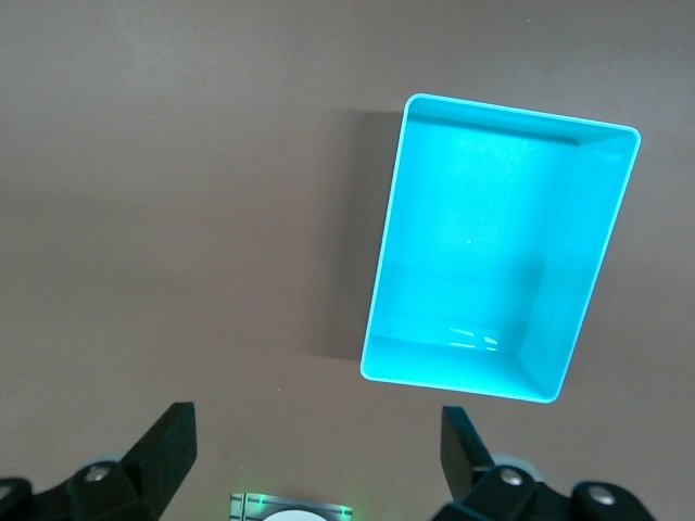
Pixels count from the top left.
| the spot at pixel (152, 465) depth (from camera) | 12 cm |
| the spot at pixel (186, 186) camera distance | 54 cm |
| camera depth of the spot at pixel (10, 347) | 60 cm |
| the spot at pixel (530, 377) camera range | 54 cm |
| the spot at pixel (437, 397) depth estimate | 62 cm |
